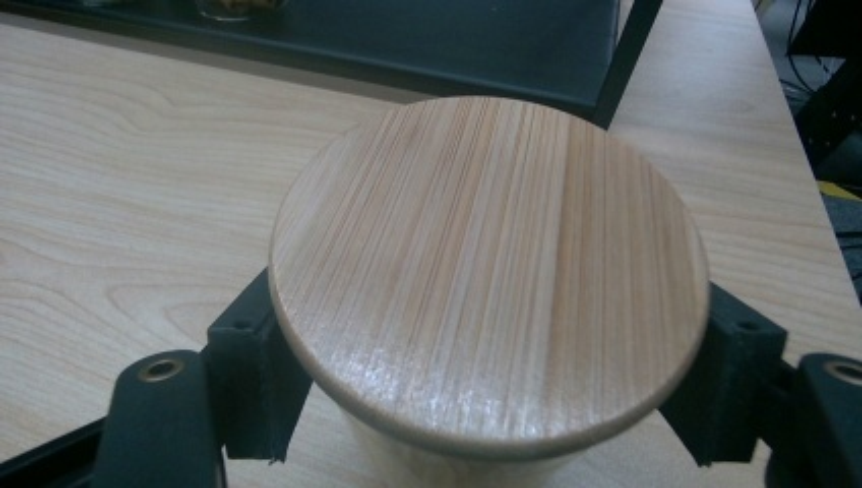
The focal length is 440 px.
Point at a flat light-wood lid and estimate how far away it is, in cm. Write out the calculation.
Pixel: (488, 269)
Edge pixels: (269, 278), (706, 278)
Size in pixels = 706 - 269 = 437 px
Real size ≈ 6.9 cm
Distance = focal length × real size / size in pixels = 440 × 6.9 / 437 = 6.9 cm
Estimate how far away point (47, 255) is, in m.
0.183
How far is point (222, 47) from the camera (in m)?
0.273
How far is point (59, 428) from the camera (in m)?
0.142
